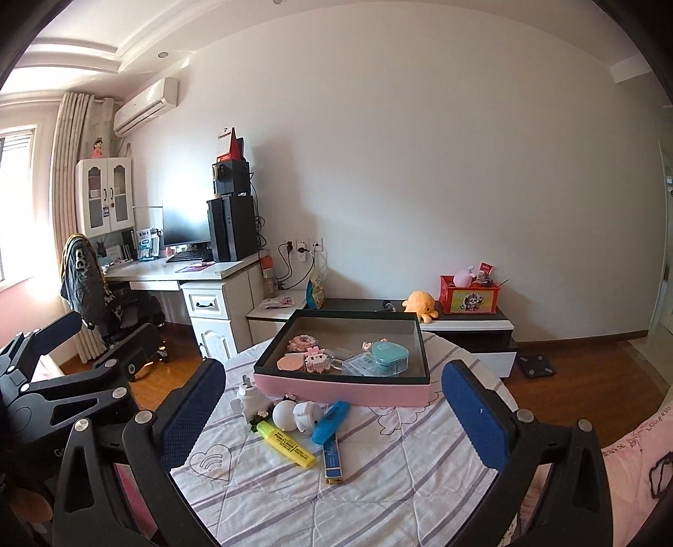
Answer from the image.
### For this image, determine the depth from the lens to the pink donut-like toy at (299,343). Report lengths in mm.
513

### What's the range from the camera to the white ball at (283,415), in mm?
322

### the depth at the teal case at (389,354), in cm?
39.2

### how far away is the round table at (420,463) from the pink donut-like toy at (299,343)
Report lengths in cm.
32.9

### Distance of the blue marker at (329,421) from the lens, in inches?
12.6

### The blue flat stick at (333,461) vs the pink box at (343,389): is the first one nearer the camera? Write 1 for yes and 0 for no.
1

